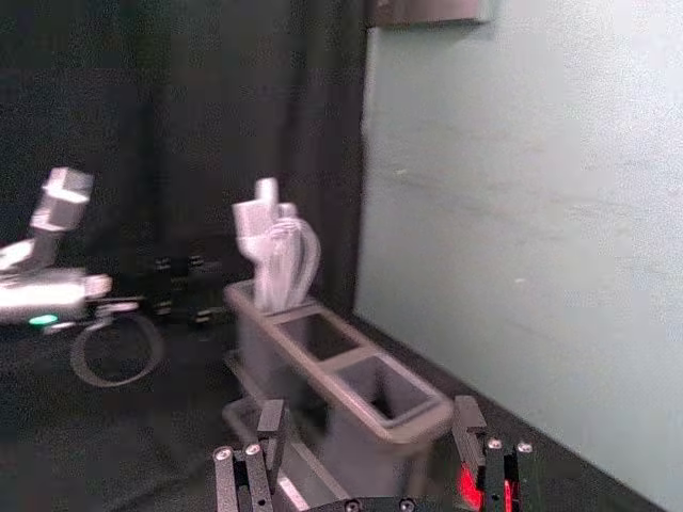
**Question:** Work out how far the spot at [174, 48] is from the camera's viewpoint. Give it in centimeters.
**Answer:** 81.1

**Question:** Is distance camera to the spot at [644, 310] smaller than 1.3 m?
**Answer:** yes

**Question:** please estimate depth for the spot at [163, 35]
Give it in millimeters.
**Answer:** 793

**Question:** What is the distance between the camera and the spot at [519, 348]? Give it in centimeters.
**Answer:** 86.1

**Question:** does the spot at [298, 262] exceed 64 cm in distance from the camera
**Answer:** no

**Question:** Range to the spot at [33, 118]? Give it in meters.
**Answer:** 0.736

